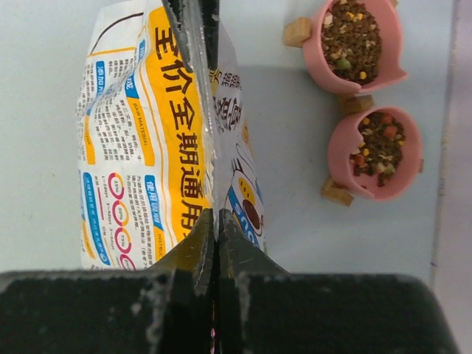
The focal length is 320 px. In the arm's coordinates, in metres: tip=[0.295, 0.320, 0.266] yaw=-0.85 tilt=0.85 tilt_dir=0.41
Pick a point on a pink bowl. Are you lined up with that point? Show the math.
Pink bowl: pixel (347, 138)
Where the gripper would land if lowered straight down: (151, 176)
Offset right in the picture ≈ 0.238 m
Offset up in the picture ≈ 0.047 m
Picture right, in the arm's axes = (cos(yaw), sin(yaw)) = (cos(-0.85), sin(-0.85)) = (0.660, -0.751)
Picture up, in the arm's axes = (-sin(yaw), cos(yaw)) = (0.751, 0.660)
Move = offset right × picture right + offset up × picture up = 0.238 × (0.660, -0.751) + 0.047 × (0.751, 0.660) = (0.192, -0.148) m
Goal = tip + move = (0.295, 0.320) + (0.192, -0.148) = (0.487, 0.172) m
Distance to move = √(0.192² + (-0.148)²) = 0.242 m
Lined up (within 0.02 m)? 0.242 ≥ 0.02, so no
